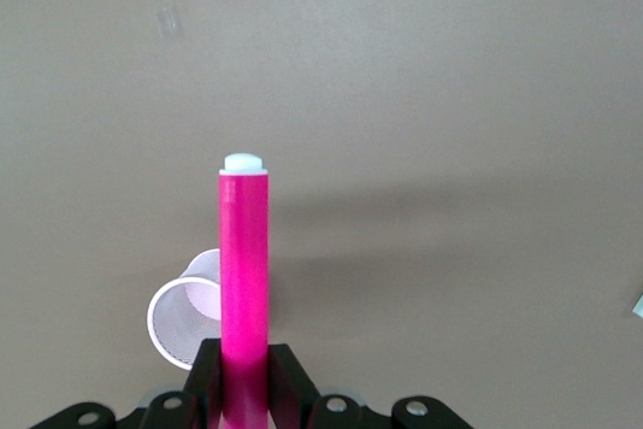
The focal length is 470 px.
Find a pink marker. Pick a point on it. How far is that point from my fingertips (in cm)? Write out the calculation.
Where the fingertips would meet: at (248, 367), depth: about 16.4 cm
Pink marker: at (243, 180), depth: about 13.1 cm
Ahead = object depth - fingertip depth = 13.1 - 16.4 = -3.3 cm
Right of the fingertips: about 0.1 cm
Down from the fingertips: about -6.5 cm
Straight-line distance = sqrt(ahead^2 + right^2 + down^2) = sqrt((-3.3)^2 + 0.1^2 + (-6.5)^2) = 7.3 cm
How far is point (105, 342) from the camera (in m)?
0.535
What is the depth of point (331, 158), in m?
0.460
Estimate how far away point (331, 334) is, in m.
0.495
